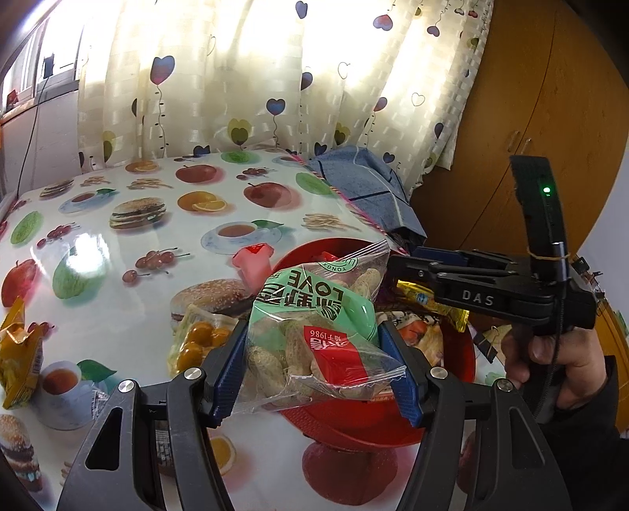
(1) Which is nearest the camera out of the spot at x=112, y=181 and the peanut bag at x=311, y=334?
Solution: peanut bag at x=311, y=334
(2) Say the depth of the spot at x=292, y=304. In centimeters, please.
Solution: 10.3
(3) Where along the depth axis is the spot at x=407, y=425, counting from the camera, in centimeters?
Solution: 16.8
